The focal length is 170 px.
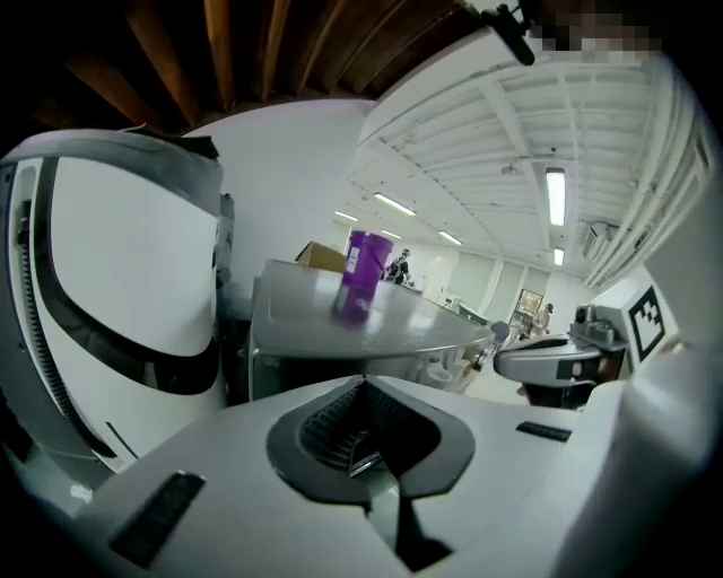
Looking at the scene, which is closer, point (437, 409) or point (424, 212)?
point (437, 409)

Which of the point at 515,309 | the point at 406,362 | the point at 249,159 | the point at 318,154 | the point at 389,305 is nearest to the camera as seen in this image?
the point at 406,362

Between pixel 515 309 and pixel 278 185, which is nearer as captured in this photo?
pixel 278 185

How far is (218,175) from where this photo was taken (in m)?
0.312

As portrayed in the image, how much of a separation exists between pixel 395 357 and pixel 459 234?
5.793 meters

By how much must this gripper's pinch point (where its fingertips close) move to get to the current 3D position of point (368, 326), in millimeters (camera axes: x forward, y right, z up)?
(143, 3, -2)

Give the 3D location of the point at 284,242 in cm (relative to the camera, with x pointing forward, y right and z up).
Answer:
(139.7, -68.5, 42.6)

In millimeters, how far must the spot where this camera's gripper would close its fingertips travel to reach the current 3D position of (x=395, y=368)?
104

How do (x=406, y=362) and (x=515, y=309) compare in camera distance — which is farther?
(x=515, y=309)

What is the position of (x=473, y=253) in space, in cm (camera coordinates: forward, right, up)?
(535.3, 400.1, 131.7)

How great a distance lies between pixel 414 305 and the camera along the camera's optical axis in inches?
19.87

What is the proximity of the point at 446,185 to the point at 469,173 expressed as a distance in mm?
636

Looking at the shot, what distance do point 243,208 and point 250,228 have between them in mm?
172

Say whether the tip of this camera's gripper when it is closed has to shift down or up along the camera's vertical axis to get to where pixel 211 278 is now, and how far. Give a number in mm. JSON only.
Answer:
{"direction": "up", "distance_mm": 83}

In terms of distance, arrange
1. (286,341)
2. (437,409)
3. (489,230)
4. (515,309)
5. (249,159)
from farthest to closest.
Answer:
(515,309)
(489,230)
(249,159)
(286,341)
(437,409)

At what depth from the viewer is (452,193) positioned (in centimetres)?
281.7

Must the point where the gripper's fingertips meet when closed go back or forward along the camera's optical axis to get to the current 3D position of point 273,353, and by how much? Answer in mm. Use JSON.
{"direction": "forward", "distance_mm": 23}

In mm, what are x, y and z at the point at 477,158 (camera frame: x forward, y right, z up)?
(1627, 1507, 1722)

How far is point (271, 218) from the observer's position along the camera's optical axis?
1257 mm

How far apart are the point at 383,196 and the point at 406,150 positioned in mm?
1327

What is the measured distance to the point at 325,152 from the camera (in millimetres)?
1264

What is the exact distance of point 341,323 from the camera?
23.7cm

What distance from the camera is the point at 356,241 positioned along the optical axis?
0.566 meters

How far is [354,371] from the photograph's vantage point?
169mm

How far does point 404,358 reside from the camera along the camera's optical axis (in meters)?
0.201

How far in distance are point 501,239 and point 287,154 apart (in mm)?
5293

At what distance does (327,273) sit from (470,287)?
6106mm
